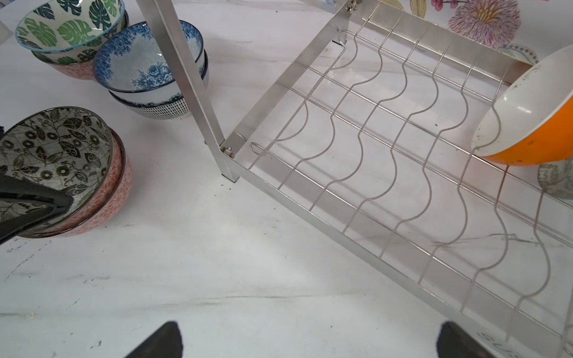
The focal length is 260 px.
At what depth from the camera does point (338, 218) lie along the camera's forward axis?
0.285 meters

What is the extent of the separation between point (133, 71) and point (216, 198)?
177 mm

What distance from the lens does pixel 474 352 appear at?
0.071 meters

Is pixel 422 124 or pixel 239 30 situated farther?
pixel 239 30

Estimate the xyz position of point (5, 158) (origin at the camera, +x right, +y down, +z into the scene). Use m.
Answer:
(-0.250, -0.016, 0.258)

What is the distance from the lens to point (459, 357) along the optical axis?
0.077 meters

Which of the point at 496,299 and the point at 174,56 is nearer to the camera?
the point at 174,56

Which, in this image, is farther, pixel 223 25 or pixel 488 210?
pixel 223 25

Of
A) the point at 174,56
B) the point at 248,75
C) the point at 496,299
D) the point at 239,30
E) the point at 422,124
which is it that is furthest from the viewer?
the point at 239,30

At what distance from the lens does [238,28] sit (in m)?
0.430

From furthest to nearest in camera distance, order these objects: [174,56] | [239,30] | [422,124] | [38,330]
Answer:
[239,30] > [422,124] > [38,330] > [174,56]

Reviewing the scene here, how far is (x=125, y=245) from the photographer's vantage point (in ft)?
0.953

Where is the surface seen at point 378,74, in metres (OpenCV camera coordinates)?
(0.132, -0.138, 0.368)

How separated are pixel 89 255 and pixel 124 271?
0.042 m

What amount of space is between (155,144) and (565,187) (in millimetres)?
466

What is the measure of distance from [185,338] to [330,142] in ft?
0.810

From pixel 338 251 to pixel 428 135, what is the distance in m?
0.181

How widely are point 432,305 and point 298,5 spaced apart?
45.3 cm

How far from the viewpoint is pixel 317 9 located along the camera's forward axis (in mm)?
443

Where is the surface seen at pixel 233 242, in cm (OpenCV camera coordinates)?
(-5.5, 6.3, 28.4)

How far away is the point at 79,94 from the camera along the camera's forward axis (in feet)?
1.267

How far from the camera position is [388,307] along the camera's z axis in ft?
0.808

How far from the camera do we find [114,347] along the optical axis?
0.251 m
